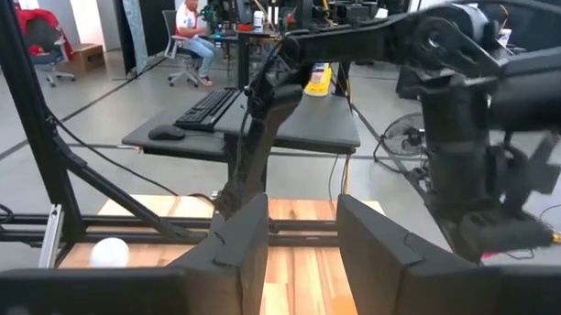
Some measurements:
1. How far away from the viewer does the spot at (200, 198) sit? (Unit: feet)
2.7 ft
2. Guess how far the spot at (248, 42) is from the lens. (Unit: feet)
11.8 ft
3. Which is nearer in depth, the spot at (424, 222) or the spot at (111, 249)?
the spot at (111, 249)
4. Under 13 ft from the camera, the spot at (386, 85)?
no
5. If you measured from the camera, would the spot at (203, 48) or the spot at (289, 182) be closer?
the spot at (289, 182)
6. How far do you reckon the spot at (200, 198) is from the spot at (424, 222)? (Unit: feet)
6.2 ft
